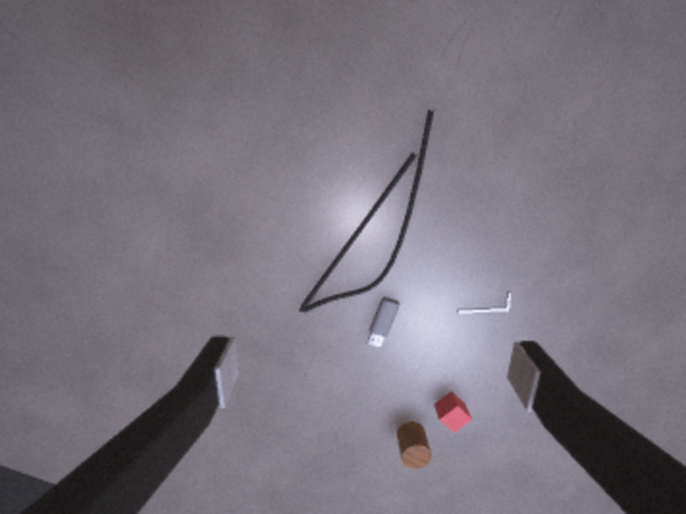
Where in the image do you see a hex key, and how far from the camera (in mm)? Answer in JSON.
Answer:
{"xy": [488, 308], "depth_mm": 354}

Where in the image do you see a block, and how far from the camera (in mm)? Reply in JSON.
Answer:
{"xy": [451, 412], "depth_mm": 367}

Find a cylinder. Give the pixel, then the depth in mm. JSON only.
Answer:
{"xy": [413, 445], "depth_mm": 368}

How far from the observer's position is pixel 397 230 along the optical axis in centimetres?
33.3

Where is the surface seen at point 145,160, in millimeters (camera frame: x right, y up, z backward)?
(-144, 69, -314)

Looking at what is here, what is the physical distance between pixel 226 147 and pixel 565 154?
255 millimetres

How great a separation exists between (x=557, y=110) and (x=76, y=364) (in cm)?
44.9

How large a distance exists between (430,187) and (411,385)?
0.187 meters

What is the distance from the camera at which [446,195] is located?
32.5 centimetres

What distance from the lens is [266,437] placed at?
401 mm

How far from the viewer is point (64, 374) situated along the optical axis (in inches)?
14.68

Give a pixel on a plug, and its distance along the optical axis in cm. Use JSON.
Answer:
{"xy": [382, 320], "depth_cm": 34.9}

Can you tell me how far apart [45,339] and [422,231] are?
33.6cm

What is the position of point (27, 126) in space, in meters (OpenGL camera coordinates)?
(-0.220, 0.091, -0.306)

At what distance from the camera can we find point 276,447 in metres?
0.405

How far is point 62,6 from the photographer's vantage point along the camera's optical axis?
11.14 inches

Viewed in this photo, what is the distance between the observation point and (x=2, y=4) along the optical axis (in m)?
0.282

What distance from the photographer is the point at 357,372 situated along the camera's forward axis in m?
0.377
